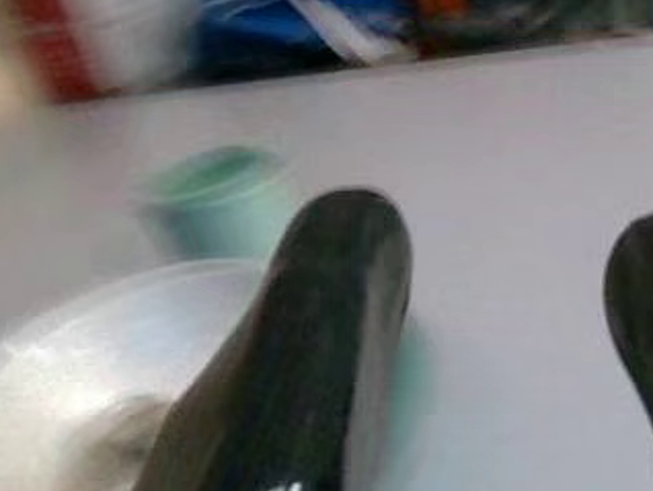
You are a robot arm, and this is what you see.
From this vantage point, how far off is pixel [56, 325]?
I'd say 42.5 centimeters.
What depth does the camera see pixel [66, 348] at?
About 42.0 centimeters from the camera.
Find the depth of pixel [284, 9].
It's roughly 100.6 centimeters from the lens.
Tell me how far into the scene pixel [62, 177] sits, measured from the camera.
Pixel [62, 177] sits about 87.2 centimeters away.
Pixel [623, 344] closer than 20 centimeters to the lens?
Yes
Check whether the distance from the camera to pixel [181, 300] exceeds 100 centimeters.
No
